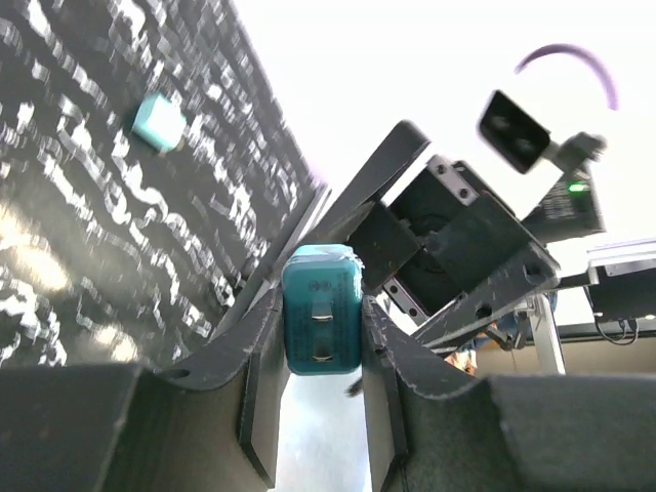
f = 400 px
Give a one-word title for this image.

Grasp

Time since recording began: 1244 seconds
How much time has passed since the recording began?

1244 seconds have passed since the recording began.

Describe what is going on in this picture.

A dark gripper is holding a small teal object with two metal prongs or contacts on its face. Another small teal object lies on a black surface with white marbled veins. Behind them is another dark mechanical arm or gripper against a bright white background.

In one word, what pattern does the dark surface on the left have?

Marbled

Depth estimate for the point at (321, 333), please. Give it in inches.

5.1 inches

